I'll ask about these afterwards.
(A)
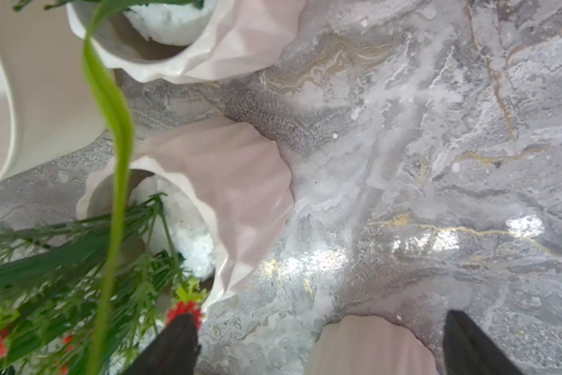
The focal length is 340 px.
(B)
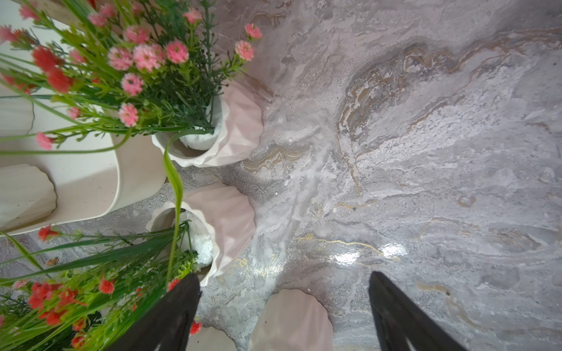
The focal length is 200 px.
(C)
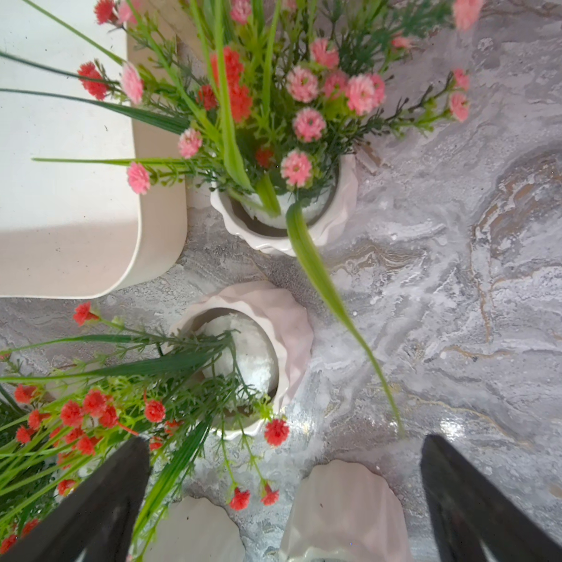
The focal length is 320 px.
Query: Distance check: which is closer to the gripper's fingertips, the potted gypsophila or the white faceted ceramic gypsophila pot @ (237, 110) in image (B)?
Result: The potted gypsophila
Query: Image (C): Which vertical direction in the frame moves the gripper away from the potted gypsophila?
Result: Down
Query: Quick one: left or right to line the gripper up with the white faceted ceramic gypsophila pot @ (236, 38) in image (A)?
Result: Left
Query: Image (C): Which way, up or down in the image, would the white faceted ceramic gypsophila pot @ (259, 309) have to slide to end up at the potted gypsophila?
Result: Up
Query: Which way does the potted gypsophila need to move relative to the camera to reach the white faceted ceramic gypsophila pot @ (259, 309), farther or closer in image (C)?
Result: Farther
